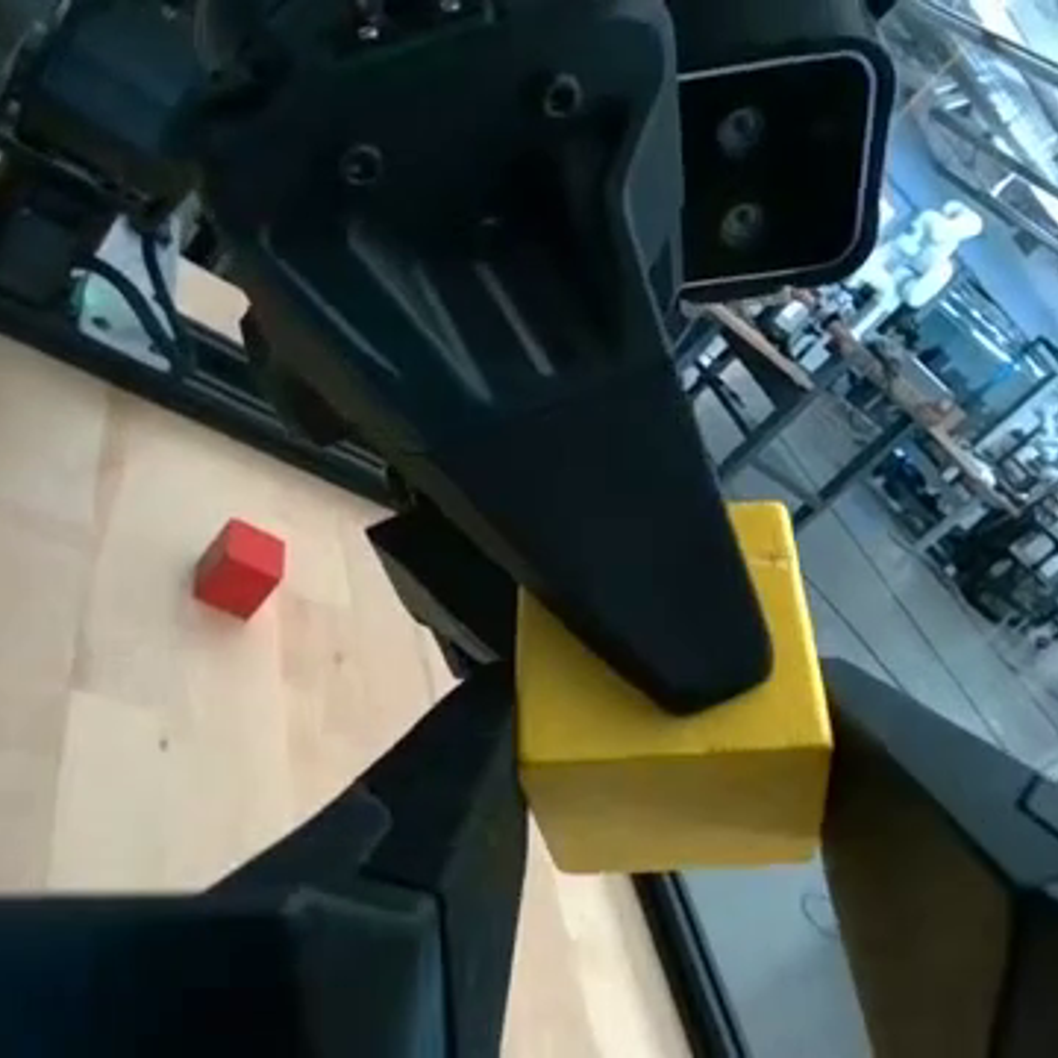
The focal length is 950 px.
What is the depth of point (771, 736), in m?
0.087
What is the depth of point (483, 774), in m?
0.077
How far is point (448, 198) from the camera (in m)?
0.112
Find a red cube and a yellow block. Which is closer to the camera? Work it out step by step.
Red cube: at (242, 562), depth: about 43.3 cm
Yellow block: at (665, 792), depth: about 9.2 cm
Comparison: 9.2 < 43.3
Closer to the camera: yellow block
